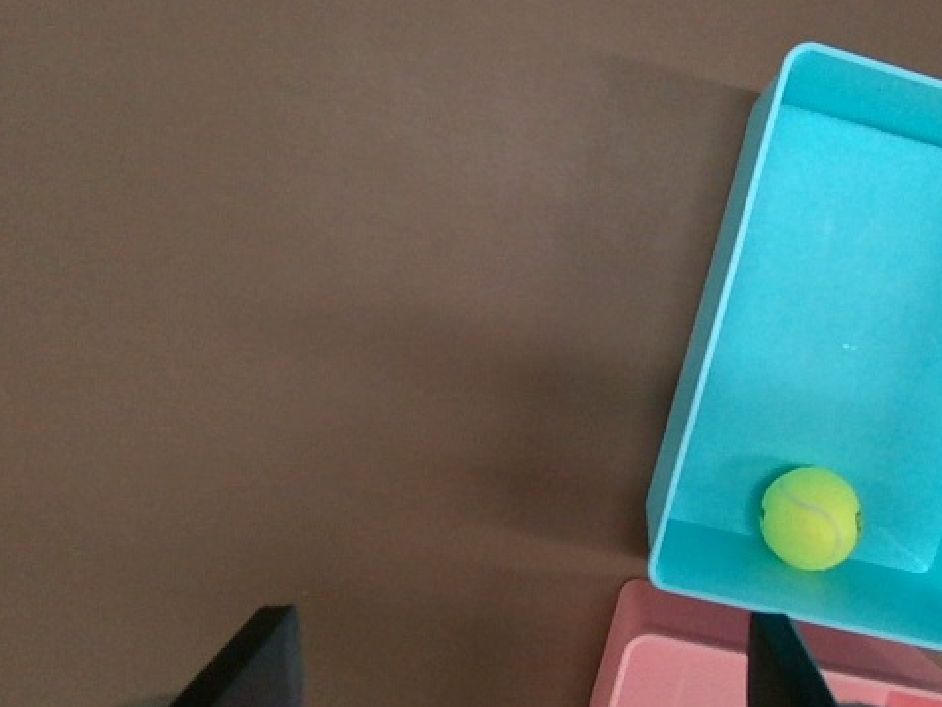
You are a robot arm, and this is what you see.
object width the ball at x=810, y=508 (centimetres) = 6.4
the blue bin at x=939, y=255 to the ball at x=810, y=508 straight line (centimetres) = 19.8
